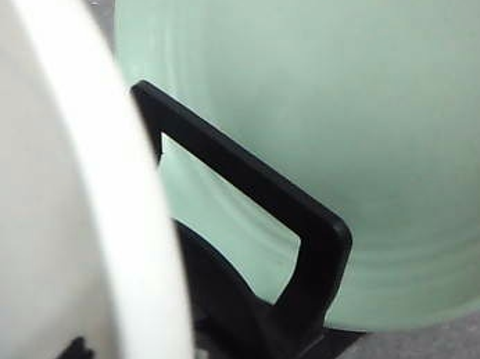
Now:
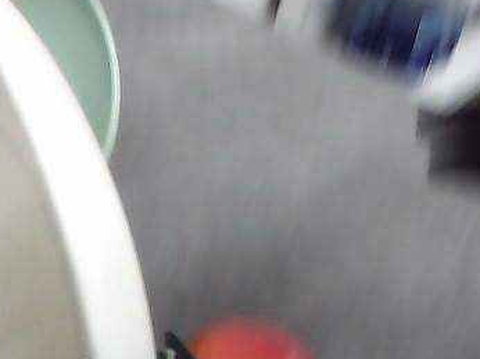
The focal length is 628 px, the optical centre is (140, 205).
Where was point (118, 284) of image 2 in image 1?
moved
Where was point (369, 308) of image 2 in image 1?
out of view
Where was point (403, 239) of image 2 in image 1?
out of view
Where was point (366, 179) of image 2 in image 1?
out of view
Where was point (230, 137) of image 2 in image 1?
out of view
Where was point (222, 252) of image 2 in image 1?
out of view
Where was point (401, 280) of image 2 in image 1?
out of view
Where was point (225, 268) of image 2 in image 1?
out of view
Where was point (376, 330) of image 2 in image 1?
out of view
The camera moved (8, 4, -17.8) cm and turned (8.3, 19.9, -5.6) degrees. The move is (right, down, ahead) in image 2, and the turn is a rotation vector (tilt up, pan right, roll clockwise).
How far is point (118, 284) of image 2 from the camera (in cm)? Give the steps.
Same point in image 1: it moved, so can't triangulate
Depth ~ 9.0 cm
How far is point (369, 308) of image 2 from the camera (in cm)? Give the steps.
Same point in image 1: out of view, so can't triangulate
Depth ~ 49.7 cm
